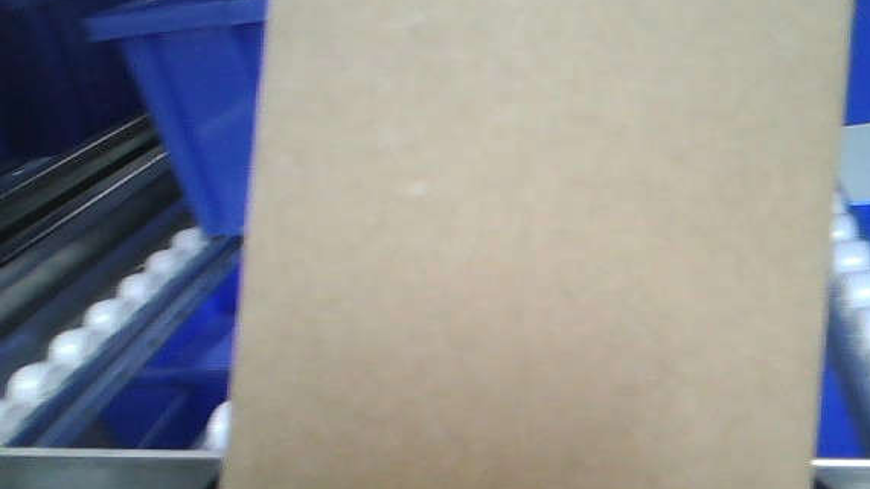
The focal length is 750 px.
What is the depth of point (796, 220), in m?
0.078
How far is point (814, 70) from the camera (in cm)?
7.9
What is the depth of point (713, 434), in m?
0.078
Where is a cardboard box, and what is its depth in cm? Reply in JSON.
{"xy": [534, 328], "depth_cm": 7.8}
